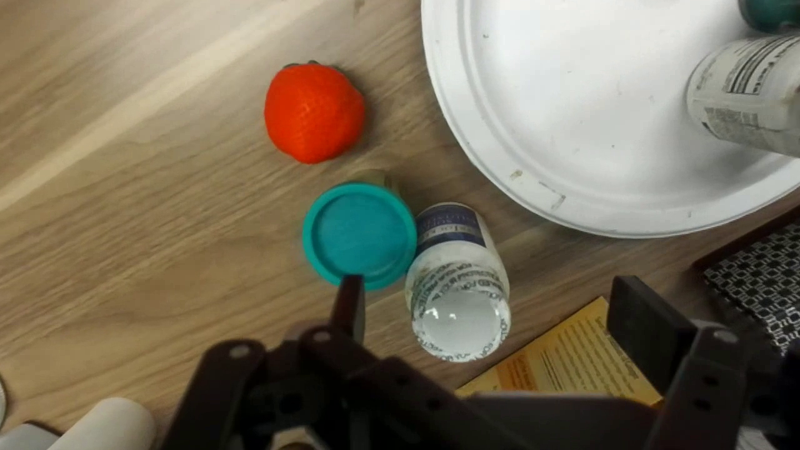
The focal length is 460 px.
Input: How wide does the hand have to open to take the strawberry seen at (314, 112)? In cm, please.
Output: Maybe 4.6 cm.
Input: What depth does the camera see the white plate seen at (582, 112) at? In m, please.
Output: About 0.230 m from the camera.
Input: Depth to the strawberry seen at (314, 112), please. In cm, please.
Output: It's roughly 19.5 cm from the lens.
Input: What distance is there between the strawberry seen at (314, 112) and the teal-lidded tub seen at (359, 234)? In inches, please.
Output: They're about 2.2 in apart.
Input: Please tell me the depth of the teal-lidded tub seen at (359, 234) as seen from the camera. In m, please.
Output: The camera is 0.206 m from the teal-lidded tub seen at (359, 234).
